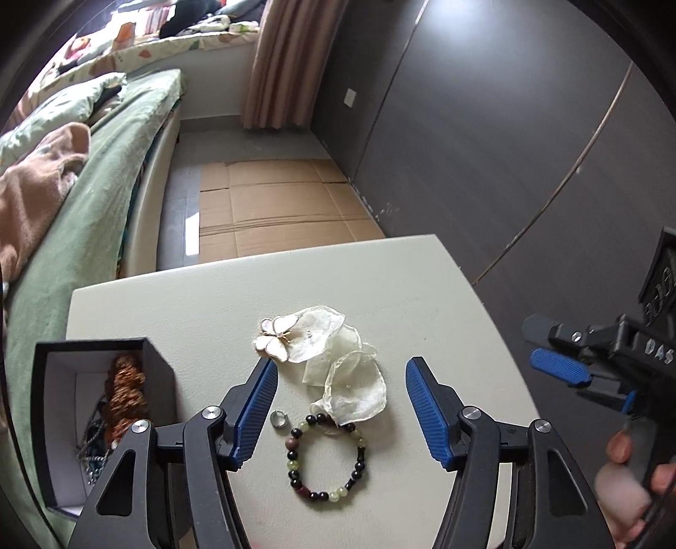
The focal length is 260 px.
The white table located at (422, 295) and the white butterfly located at (320, 350) differ in depth, and the closer of them is the white butterfly.
The scene depth at the dark wall panel located at (507, 126) is 438 mm.
For the spot at (423, 142) versus the spot at (235, 126), the deeper object is the spot at (235, 126).
The Euclidean distance from the spot at (350, 263) to the white butterfly located at (320, 350) measures 112 mm.
The dark wall panel located at (507, 126) lies at a distance from the spot at (416, 310) of about 573 mm.
